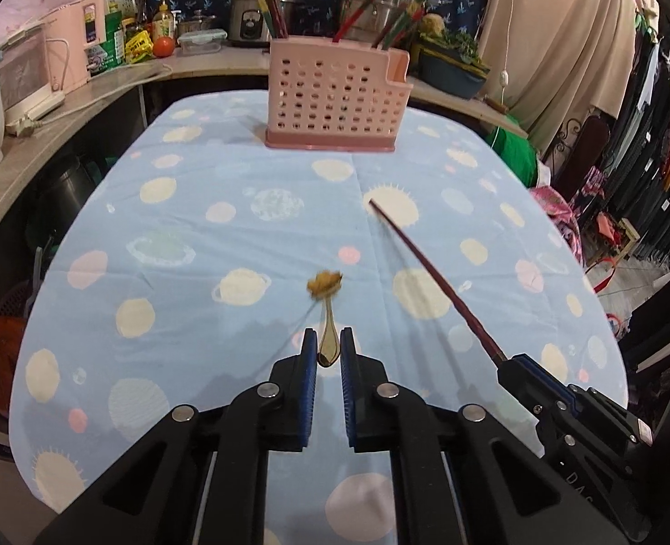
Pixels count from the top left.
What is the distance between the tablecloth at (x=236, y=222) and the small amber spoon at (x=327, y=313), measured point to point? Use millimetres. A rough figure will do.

About 119 millimetres

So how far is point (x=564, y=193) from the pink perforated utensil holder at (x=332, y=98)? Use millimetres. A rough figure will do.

About 1337 millimetres

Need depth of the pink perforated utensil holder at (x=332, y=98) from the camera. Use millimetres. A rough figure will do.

About 290 millimetres

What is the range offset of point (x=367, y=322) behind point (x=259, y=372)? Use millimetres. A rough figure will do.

About 36 millimetres

